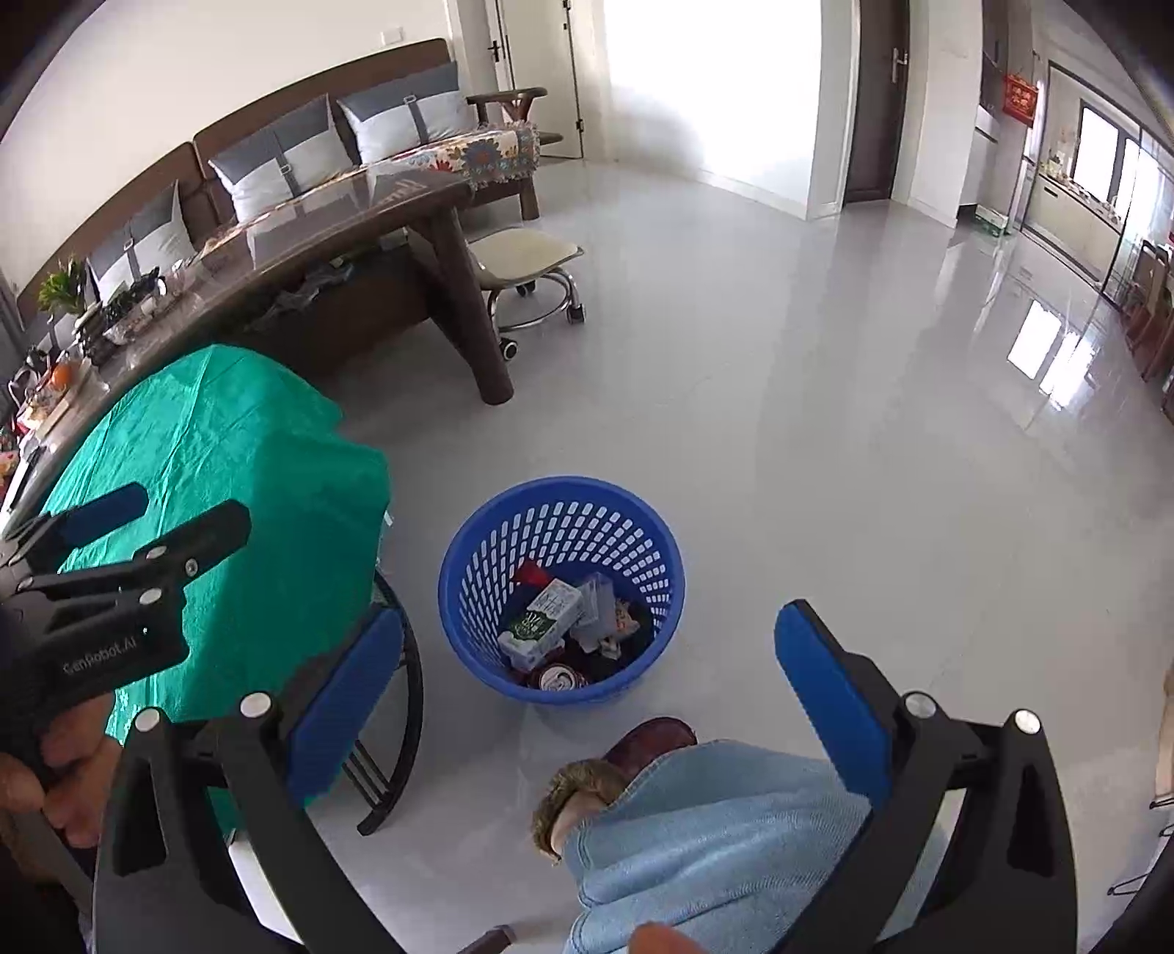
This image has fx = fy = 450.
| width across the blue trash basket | 10 inches |
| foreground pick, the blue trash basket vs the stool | the blue trash basket |
